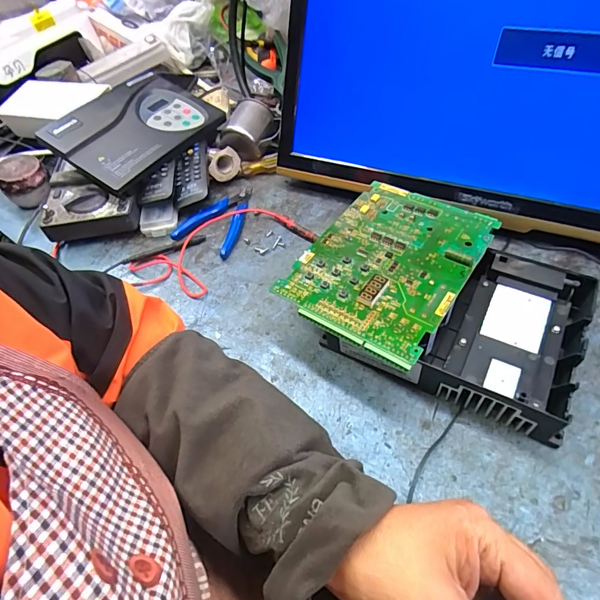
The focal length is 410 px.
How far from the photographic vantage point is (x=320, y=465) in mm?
265

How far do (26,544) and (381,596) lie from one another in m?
0.17

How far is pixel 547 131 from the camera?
50.8 centimetres

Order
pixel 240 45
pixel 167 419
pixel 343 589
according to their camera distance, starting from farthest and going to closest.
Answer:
pixel 240 45 → pixel 167 419 → pixel 343 589

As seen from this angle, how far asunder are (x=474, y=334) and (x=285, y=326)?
17.8cm

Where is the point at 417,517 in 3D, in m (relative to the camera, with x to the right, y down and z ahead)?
(0.066, 0.123, 0.230)

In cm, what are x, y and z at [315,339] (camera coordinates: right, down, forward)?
(1.5, 3.9, 40.5)

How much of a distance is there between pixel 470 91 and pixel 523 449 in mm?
508

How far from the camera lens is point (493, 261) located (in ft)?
1.29

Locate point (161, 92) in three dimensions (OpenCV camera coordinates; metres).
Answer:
(-0.198, -0.296, 0.585)

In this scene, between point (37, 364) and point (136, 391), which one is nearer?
point (37, 364)

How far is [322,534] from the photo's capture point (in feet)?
0.74

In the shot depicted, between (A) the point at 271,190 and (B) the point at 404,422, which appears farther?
(A) the point at 271,190

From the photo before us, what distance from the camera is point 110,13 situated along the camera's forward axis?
75.4 cm

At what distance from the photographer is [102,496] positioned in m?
0.21

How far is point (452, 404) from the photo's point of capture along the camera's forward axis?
35.1 cm

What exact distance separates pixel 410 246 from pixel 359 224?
5.7 cm

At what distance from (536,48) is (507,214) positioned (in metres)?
0.15

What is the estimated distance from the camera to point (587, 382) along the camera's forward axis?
352mm

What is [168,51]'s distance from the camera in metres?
0.74

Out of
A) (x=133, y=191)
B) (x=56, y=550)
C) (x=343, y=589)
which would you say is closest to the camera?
(x=56, y=550)

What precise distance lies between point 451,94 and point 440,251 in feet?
1.29

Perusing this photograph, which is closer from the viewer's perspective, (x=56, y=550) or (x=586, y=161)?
(x=56, y=550)
